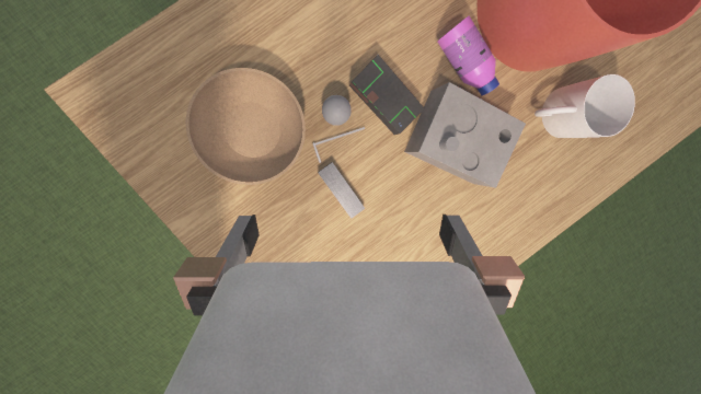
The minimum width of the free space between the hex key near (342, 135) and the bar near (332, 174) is 1 centimeter.
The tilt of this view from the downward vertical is 13 deg.
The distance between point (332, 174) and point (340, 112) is 9 centimeters.
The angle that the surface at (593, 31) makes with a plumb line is 0 deg.
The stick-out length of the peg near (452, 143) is 2 centimeters.
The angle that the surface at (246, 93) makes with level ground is 39 deg.
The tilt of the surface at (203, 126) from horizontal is 50 deg.
